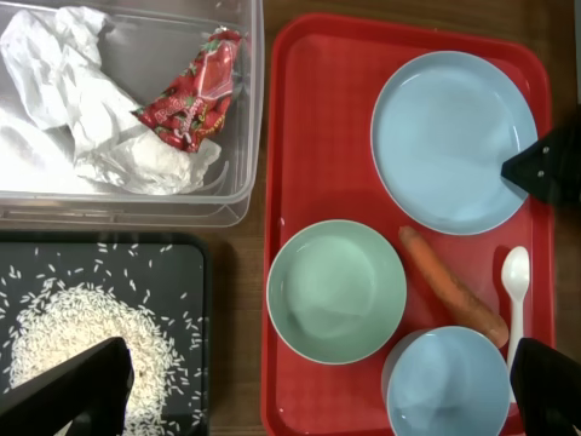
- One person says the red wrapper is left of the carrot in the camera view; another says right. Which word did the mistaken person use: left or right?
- right
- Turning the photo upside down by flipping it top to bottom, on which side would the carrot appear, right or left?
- right
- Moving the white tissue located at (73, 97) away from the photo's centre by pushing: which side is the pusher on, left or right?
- right
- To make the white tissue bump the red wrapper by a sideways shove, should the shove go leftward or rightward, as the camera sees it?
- rightward
